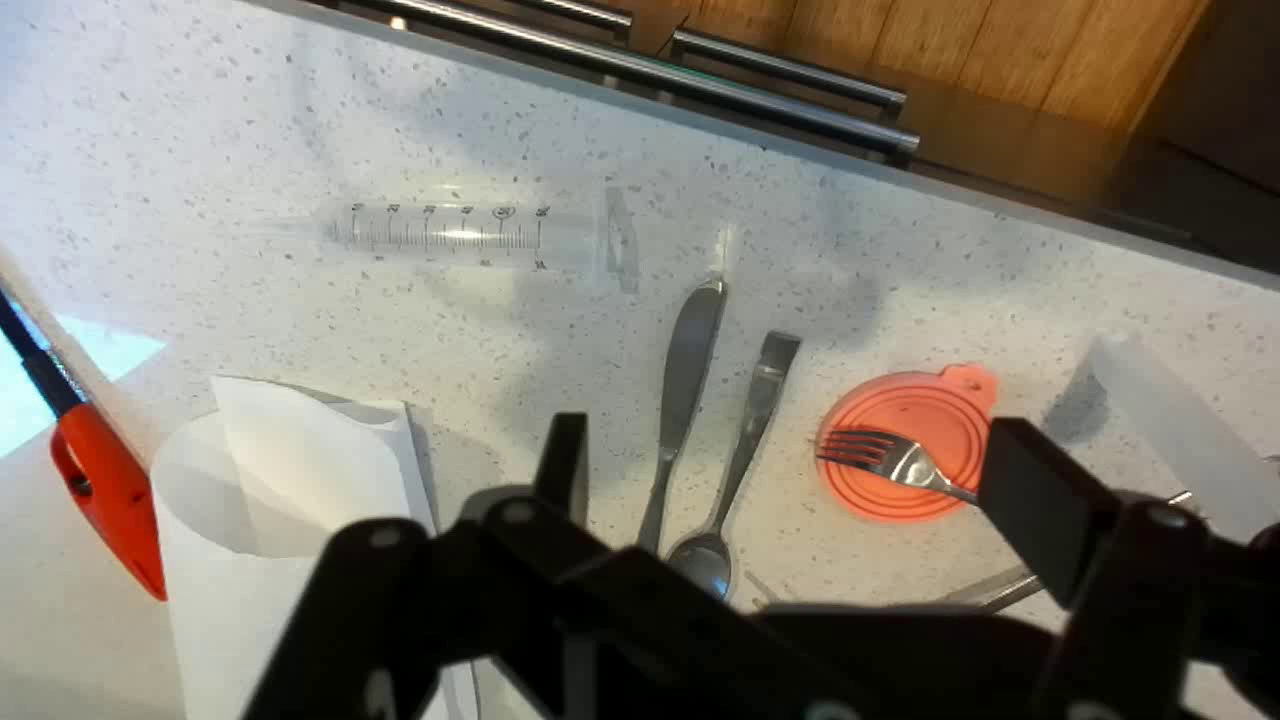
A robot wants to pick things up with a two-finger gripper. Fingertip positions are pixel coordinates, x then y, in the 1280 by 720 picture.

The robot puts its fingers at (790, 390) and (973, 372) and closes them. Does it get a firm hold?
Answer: No

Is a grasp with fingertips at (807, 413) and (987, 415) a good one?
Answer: Yes

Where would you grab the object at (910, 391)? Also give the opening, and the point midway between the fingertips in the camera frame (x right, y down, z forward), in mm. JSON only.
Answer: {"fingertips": [[808, 470], [980, 446]], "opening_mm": 90, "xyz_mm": [133, 52, 395]}

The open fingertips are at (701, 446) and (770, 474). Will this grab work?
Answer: Yes

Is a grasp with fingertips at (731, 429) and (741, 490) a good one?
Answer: No

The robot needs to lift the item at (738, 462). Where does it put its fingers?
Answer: [[706, 471], [757, 482]]

